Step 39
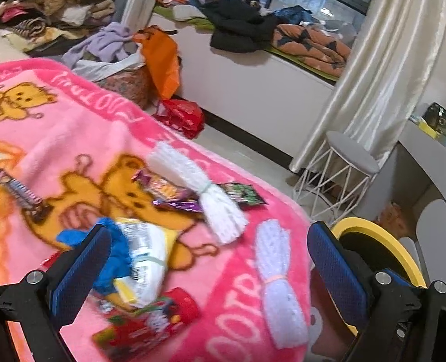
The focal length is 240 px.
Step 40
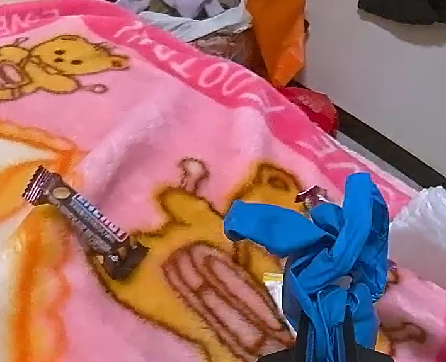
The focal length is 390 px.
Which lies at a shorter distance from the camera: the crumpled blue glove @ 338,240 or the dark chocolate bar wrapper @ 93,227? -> the crumpled blue glove
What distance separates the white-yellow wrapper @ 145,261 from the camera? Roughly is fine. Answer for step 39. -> around 20 centimetres
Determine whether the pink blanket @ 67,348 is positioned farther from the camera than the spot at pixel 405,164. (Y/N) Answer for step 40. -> N
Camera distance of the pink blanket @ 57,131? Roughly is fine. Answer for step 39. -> around 29 centimetres
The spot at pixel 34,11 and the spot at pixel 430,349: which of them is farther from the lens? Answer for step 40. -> the spot at pixel 34,11
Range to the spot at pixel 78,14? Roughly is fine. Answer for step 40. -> around 55 centimetres
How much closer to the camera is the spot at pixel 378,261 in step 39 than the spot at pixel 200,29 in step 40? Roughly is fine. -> 86 centimetres
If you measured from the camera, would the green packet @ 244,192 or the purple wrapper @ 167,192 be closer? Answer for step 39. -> the purple wrapper
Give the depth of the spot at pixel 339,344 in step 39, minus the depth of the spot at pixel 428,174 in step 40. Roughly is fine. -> -120 centimetres
